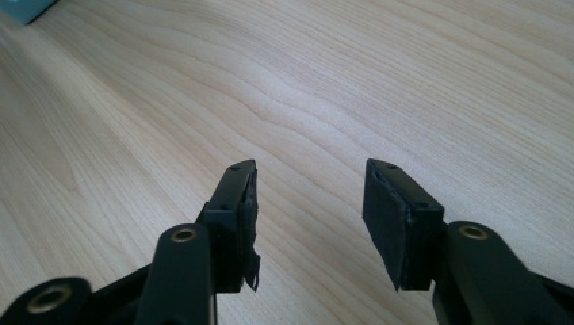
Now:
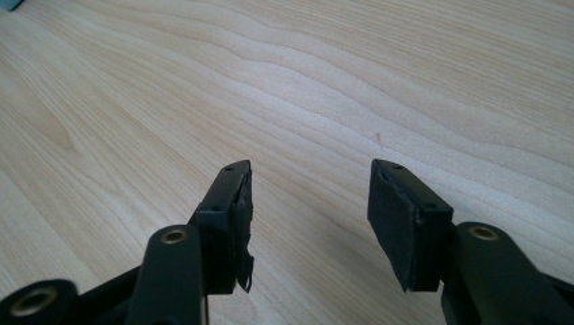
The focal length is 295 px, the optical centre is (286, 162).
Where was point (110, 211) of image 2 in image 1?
[110, 269]
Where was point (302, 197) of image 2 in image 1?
[309, 285]
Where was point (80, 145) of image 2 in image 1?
[85, 188]
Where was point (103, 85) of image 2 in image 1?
[114, 125]
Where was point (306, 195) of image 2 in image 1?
[313, 284]
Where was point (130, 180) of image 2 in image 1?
[134, 237]
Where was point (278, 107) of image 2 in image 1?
[292, 181]
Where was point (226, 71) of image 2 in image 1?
[243, 130]
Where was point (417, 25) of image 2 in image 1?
[443, 111]
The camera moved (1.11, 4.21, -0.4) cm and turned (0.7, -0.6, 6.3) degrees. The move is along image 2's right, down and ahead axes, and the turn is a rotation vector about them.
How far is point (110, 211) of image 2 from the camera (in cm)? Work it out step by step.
In image 1: (110, 269)
Lens distortion: small
Corrected for the turn = (110, 269) rotated by (-0.7, 0.6, -6.3) degrees = (126, 291)
Shift in y = 291 - 211 = 80 px
Pixels from centre = 291 - 162 = 129 px
Depth = (focal length * move down - pixels from centre * move ahead) / shift = (295 * 4.21 - 129 * (-0.4)) / 80 = (1241.95 - (-51.6)) / 80 = 1293.55 / 80 = 16.2 cm
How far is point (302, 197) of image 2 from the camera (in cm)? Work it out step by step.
In image 1: (309, 285)
Lens distortion: small
Corrected for the turn = (309, 285) rotated by (-0.7, 0.6, -6.3) degrees = (326, 286)
Shift in y = 286 - 197 = 89 px
Pixels from centre = 286 - 162 = 124 px
Depth = (focal length * move down - pixels from centre * move ahead) / shift = (295 * 4.21 - 124 * (-0.4)) / 89 = (1241.95 - (-49.6)) / 89 = 1291.55 / 89 = 14.5 cm
